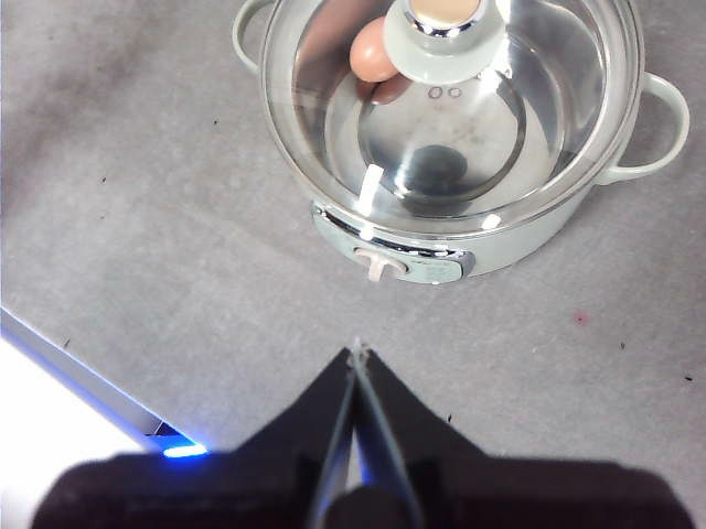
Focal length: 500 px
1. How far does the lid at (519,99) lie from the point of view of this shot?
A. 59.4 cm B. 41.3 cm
B. 41.3 cm
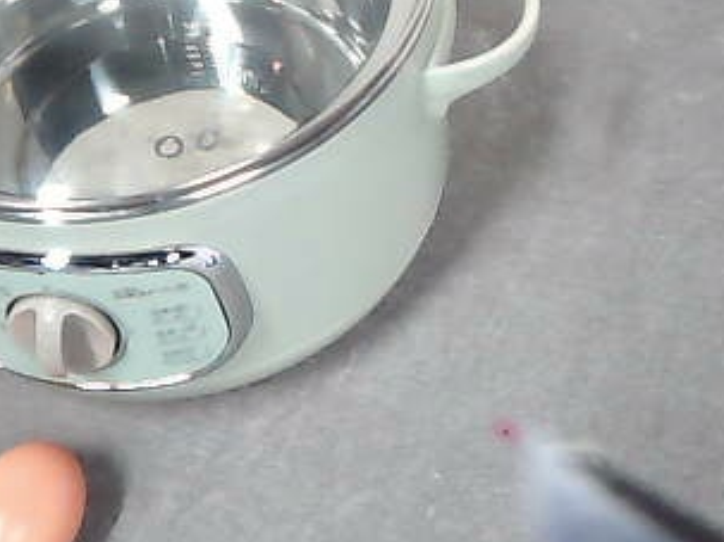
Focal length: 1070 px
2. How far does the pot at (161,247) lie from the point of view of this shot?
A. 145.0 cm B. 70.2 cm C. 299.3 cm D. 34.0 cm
D. 34.0 cm
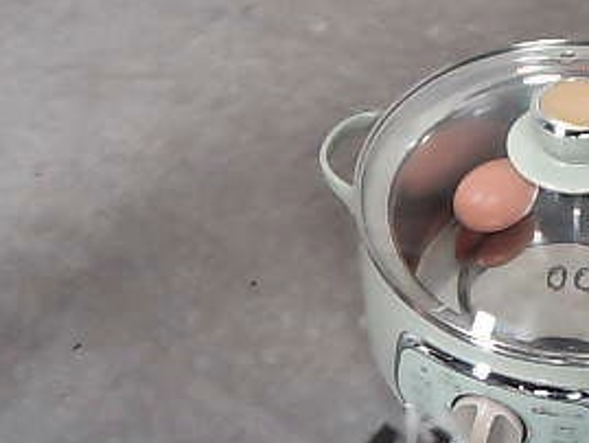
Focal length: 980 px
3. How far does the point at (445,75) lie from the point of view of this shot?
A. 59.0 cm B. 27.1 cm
A. 59.0 cm
